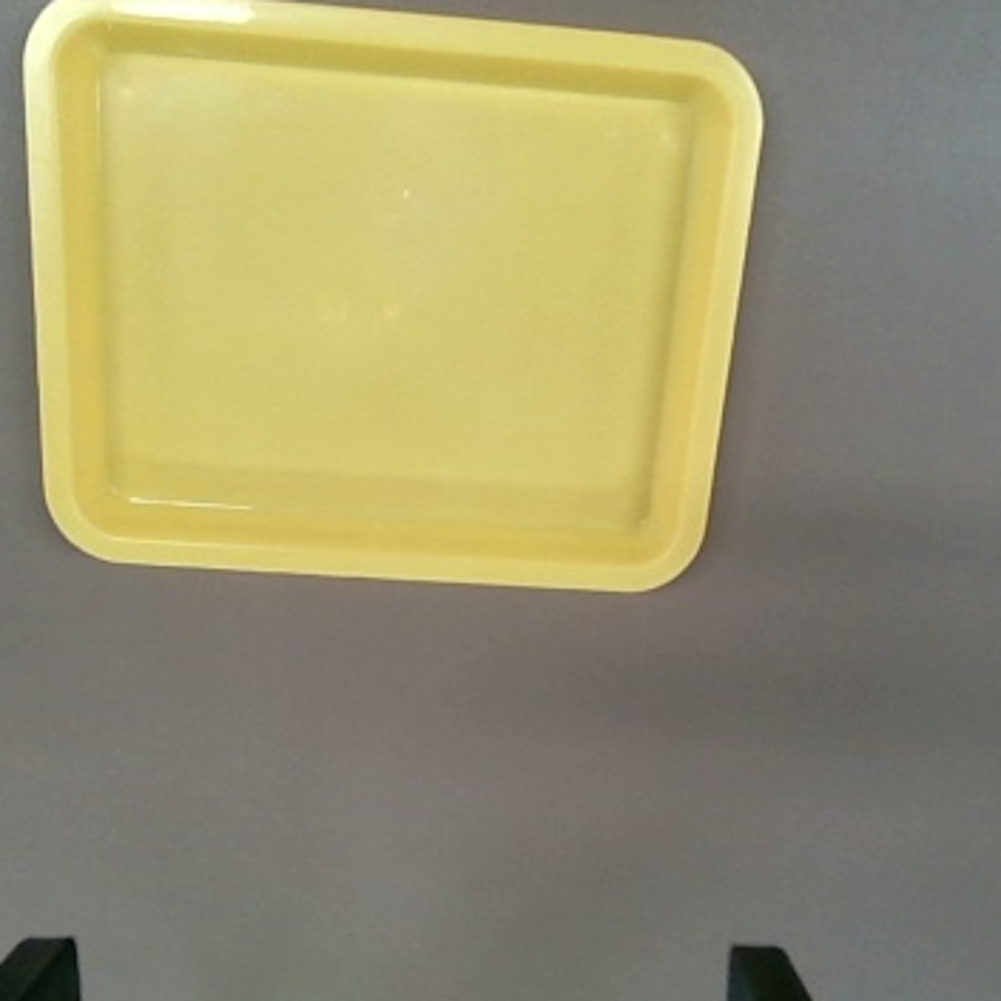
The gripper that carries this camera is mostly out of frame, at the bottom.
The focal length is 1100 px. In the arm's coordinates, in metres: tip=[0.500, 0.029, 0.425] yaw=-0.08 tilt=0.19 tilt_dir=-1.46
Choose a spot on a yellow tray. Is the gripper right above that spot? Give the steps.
Yellow tray: at (391, 274)
Spot straight below the gripper: (429, 442)
Gap right in the image ≈ -0.017 m
Gap up in the image ≈ 0.085 m
Image right, in the arm's axes = (cos(yaw), sin(yaw)) = (cos(-0.08), sin(-0.08)) = (0.997, -0.080)
Image up, in the arm's axes = (-sin(yaw), cos(yaw)) = (0.080, 0.997)
Move = gap right × image right + gap up × image up = -0.017 × (0.997, -0.080) + 0.085 × (0.080, 0.997) = (-0.010, 0.086) m
New position = tip + move = (0.500, 0.029) + (-0.010, 0.086) = (0.490, 0.115) m
Distance to move = √((-0.010)² + 0.086²) = 0.087 m
Lined up (within 0.02 m)? 0.087 ≥ 0.02, so no
